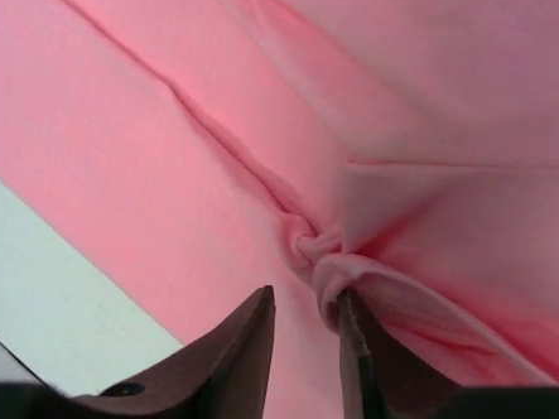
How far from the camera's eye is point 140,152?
19.5 cm

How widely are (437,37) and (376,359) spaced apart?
0.079 metres

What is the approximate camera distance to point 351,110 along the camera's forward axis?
0.137m

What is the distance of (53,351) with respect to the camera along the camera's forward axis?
30.0cm

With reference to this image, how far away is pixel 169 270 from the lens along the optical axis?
0.686 feet

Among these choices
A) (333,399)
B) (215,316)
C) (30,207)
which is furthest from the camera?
(30,207)

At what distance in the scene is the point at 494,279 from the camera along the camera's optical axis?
0.126 m

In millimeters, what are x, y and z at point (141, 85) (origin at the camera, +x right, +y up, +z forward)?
(-48, 43, 182)

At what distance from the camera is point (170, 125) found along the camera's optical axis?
18.1cm

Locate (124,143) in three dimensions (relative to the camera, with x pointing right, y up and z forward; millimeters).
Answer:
(-59, 25, 198)

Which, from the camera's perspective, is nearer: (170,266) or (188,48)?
(188,48)

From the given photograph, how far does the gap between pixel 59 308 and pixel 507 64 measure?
0.253 m

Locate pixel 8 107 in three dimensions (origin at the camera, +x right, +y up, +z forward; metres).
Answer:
(-0.119, 0.044, 0.233)

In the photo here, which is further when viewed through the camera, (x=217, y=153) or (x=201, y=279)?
(x=201, y=279)

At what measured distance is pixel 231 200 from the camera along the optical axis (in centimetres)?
17.4

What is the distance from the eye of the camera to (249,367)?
11.3 cm

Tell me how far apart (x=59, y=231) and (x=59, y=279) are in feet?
0.111

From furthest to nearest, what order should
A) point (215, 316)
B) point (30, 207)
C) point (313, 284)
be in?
point (30, 207)
point (215, 316)
point (313, 284)

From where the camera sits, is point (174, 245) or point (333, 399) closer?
point (333, 399)

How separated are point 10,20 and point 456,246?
0.631 feet

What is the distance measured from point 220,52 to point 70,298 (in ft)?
0.557

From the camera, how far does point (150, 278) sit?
21.8 centimetres

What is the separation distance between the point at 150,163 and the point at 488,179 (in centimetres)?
12.5
